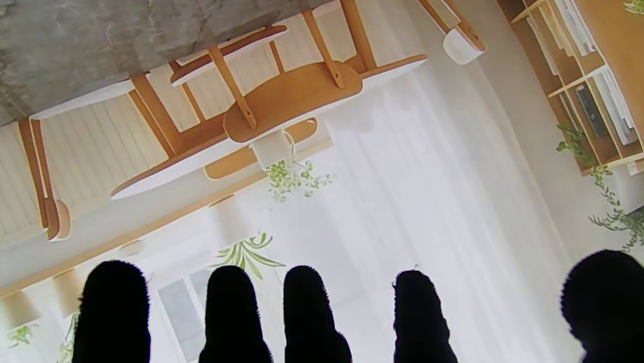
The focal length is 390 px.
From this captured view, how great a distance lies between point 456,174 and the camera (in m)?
0.48

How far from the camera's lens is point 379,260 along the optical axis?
0.45 m

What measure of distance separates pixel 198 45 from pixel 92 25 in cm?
14.2

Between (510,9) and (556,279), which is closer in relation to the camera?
(556,279)

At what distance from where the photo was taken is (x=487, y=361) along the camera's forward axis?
442mm

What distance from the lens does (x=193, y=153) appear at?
48.1 cm

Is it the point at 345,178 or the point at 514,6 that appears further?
the point at 514,6

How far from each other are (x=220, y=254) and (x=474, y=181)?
1.060 ft

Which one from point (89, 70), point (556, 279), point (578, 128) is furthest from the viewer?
point (578, 128)

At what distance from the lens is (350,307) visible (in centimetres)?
44.5

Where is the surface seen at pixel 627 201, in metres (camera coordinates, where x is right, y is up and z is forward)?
(0.415, -0.026, 0.494)

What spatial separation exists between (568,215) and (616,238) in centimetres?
8.0

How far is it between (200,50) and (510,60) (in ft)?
1.29

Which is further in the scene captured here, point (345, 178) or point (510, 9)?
point (510, 9)

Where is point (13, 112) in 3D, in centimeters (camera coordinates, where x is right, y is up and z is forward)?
(-32.8, 7.3, 44.2)

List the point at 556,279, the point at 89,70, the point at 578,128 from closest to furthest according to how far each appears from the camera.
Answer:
the point at 89,70 → the point at 556,279 → the point at 578,128

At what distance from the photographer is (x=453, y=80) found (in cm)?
49.9

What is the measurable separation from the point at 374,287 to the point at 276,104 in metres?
0.25

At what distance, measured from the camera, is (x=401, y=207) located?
1.527 feet

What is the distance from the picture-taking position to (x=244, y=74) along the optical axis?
1.612 feet

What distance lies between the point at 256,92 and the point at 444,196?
0.26m

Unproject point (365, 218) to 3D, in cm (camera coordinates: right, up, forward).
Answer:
(5.2, -4.4, 46.1)

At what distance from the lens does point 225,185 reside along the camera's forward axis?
0.47 meters
